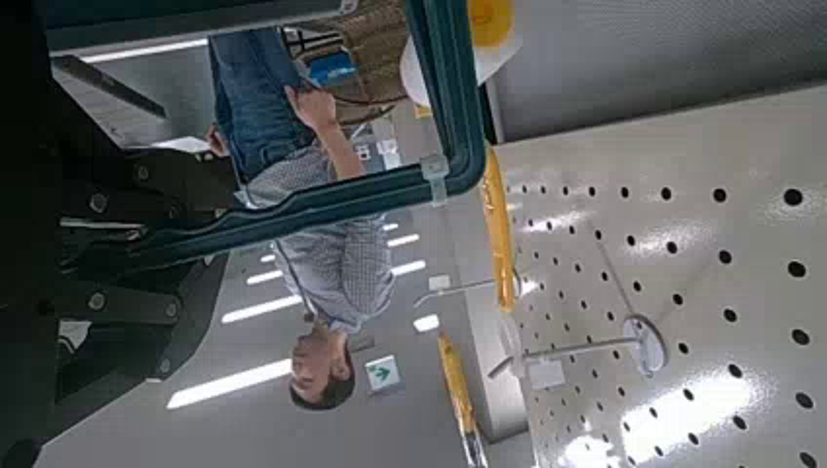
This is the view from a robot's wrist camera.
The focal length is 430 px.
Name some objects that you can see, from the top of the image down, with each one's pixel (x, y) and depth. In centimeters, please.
- brown wicker basket: [375, 36], 182.7 cm
- green exit sign: [383, 375], 332.0 cm

